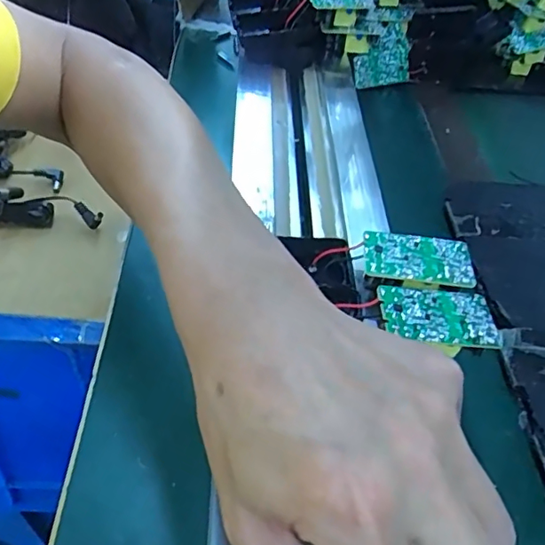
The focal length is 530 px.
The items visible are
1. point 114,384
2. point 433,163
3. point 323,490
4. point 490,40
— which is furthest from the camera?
point 490,40

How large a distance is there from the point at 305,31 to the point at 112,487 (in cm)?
44.6

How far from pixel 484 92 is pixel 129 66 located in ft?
1.608

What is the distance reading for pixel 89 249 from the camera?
1.482ft

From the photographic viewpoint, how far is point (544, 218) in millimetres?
470

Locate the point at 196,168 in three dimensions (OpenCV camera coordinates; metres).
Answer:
(-0.037, -0.051, 0.260)

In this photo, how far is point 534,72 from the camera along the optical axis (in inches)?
26.22

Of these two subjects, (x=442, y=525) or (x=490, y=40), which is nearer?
(x=442, y=525)

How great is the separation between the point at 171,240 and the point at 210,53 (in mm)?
525

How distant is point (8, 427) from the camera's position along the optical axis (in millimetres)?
522

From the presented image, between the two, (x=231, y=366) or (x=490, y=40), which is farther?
(x=490, y=40)

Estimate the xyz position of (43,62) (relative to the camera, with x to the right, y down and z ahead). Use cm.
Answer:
(-12.5, -11.4, 29.0)

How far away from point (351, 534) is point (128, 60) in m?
0.280

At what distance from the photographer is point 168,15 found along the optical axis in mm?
929

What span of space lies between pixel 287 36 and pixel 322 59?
0.133ft

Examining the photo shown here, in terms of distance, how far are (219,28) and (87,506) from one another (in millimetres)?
610

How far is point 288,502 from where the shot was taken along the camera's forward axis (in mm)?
157

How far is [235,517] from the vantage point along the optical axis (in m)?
0.182

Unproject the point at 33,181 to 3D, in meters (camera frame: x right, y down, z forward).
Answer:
(-0.224, -0.085, 0.498)

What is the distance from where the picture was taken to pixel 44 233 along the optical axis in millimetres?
458

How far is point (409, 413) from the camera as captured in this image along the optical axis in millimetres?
168

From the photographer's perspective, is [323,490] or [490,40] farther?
[490,40]

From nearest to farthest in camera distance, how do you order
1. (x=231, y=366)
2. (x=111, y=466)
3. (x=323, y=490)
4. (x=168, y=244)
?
(x=323, y=490) → (x=231, y=366) → (x=168, y=244) → (x=111, y=466)
